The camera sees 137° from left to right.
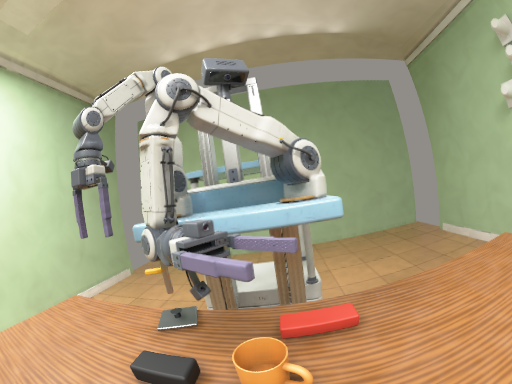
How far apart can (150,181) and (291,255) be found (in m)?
0.521

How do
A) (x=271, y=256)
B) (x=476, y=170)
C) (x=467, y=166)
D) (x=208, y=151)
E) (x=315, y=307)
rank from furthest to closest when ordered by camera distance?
1. (x=271, y=256)
2. (x=467, y=166)
3. (x=476, y=170)
4. (x=208, y=151)
5. (x=315, y=307)

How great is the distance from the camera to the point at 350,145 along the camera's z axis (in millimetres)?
3430

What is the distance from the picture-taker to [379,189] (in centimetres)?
338.4

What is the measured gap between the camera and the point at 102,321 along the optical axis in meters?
0.365

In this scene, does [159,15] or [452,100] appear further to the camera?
[452,100]

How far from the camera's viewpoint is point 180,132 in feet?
12.232

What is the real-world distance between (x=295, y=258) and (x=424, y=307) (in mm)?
463

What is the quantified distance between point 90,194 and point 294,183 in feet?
9.962

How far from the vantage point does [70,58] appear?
143.6 centimetres

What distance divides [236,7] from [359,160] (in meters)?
3.013

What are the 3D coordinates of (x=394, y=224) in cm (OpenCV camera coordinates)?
(255.8, 60.0, 335.5)

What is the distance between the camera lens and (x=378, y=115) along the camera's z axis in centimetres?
336.2

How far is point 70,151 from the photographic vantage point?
2.041 meters

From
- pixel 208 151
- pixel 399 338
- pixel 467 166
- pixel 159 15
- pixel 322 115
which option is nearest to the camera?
pixel 399 338

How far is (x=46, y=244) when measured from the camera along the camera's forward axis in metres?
1.512

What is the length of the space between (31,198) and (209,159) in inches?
92.98

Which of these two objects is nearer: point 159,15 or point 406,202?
point 159,15

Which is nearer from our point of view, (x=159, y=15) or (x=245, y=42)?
(x=159, y=15)

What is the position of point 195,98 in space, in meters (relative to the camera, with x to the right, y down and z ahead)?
(-0.119, -0.184, 0.384)

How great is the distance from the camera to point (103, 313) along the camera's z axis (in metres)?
0.406

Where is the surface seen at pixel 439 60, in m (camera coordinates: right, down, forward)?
(2.517, -1.804, 1.759)

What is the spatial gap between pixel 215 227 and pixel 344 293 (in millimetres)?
1705
